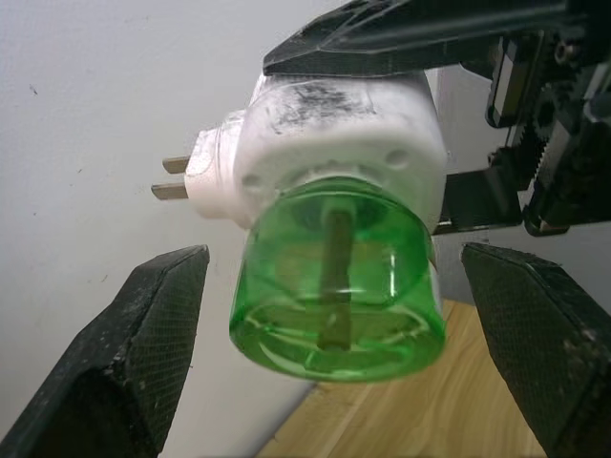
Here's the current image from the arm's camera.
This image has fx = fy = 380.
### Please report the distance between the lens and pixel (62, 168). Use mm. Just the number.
194

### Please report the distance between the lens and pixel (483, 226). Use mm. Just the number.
124

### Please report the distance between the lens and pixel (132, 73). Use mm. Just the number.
218

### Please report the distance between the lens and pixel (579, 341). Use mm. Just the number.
60

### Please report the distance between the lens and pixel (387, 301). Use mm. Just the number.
75

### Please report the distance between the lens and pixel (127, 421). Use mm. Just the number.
61

